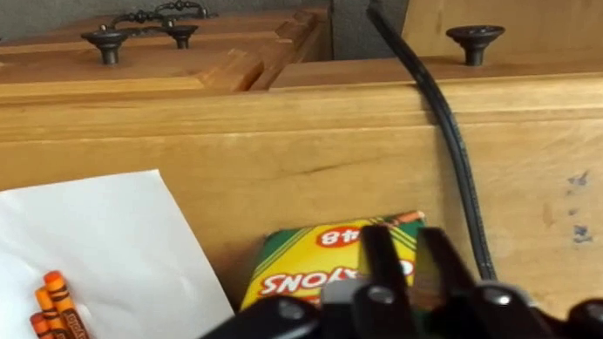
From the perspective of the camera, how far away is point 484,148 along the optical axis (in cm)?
28.1

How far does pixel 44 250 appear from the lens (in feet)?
1.019

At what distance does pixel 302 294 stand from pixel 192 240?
0.189 ft

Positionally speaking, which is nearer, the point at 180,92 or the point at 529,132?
the point at 529,132

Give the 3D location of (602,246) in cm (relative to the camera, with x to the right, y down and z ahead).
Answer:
(13.5, 3.5, 29.0)

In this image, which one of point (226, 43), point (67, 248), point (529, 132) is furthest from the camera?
point (226, 43)

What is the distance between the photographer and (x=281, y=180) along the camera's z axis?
0.295 meters

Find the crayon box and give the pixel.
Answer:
[301, 274]

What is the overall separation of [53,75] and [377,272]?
0.293m

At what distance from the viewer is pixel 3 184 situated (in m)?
0.309

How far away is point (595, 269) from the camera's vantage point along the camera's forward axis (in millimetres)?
294

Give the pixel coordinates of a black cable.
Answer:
[453, 148]

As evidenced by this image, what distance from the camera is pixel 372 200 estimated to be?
0.294 m

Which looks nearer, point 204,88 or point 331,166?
point 331,166

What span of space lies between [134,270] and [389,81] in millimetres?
149

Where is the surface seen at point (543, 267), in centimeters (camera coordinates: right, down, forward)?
(11.1, 4.5, 29.6)

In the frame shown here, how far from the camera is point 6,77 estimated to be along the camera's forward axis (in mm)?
380

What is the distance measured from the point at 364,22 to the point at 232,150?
0.747 meters

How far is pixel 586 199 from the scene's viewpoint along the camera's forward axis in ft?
0.932
